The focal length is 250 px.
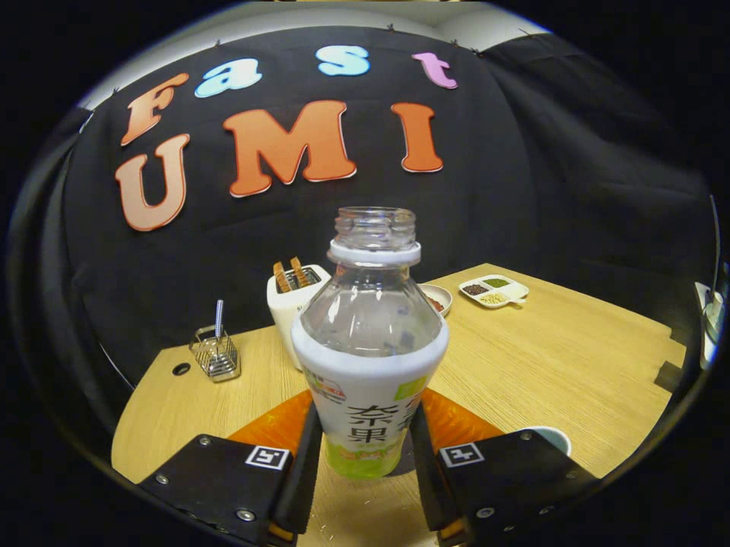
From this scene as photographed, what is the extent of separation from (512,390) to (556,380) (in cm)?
8.4

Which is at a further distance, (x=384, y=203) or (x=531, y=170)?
(x=531, y=170)

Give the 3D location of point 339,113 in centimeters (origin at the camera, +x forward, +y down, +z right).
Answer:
(56.0, -51.7, -7.1)

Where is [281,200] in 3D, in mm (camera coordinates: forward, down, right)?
(581, -211, -209)

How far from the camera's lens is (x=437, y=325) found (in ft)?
0.29

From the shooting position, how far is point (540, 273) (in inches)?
37.41

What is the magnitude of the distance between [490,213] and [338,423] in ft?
3.02

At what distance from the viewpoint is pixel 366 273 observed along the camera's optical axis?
8.3 cm

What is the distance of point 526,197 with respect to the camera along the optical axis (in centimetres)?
85.6

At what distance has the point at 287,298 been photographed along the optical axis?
1.142ft

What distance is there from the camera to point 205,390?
0.34 metres

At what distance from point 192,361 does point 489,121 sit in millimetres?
1312

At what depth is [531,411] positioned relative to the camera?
22.7 centimetres

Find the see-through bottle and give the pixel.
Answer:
[370,342]

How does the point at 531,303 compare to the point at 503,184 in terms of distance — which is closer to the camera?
the point at 531,303

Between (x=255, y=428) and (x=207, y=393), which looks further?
(x=207, y=393)

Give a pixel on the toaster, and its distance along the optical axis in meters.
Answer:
(292, 304), 0.342 meters

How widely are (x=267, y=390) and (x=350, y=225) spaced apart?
396mm

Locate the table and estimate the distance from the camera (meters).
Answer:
(557, 357), 0.312 meters

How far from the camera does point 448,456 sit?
60 mm
